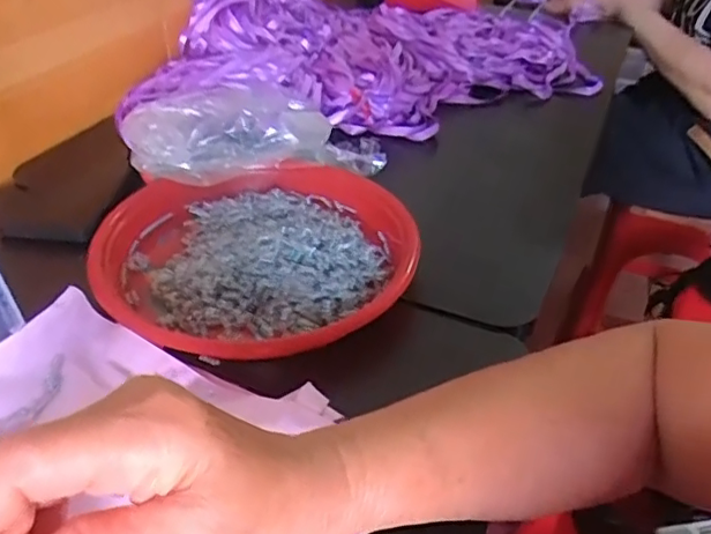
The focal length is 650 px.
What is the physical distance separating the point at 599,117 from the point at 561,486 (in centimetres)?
64.3

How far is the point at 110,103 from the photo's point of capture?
0.749 m

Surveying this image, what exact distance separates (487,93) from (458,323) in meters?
0.410

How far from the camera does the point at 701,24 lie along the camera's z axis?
1.040 metres

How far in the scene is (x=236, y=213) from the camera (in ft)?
1.774

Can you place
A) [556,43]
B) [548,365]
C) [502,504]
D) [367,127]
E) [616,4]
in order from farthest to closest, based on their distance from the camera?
[616,4] > [556,43] > [367,127] > [548,365] > [502,504]

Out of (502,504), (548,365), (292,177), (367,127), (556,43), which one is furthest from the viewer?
(556,43)

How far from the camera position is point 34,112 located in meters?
0.663

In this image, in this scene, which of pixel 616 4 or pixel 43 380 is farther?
pixel 616 4

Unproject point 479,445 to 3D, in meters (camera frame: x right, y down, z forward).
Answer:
(0.056, 0.080, 0.294)

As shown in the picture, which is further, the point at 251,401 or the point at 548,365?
the point at 251,401

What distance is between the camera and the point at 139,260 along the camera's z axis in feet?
1.657

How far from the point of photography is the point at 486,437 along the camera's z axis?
298 millimetres

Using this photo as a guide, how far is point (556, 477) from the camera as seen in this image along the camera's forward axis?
12.39 inches

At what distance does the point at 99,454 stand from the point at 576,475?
0.225 metres

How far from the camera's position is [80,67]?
70.0 centimetres

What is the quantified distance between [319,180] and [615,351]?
0.319 meters

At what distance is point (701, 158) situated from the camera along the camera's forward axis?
104.0 centimetres

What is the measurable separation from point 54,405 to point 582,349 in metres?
0.312

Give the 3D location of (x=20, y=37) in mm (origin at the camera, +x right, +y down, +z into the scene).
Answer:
(-322, -220, 627)

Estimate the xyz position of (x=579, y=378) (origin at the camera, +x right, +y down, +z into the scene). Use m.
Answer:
(0.117, 0.058, 0.341)

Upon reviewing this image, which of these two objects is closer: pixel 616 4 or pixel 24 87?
pixel 24 87

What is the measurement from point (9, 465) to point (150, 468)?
40mm
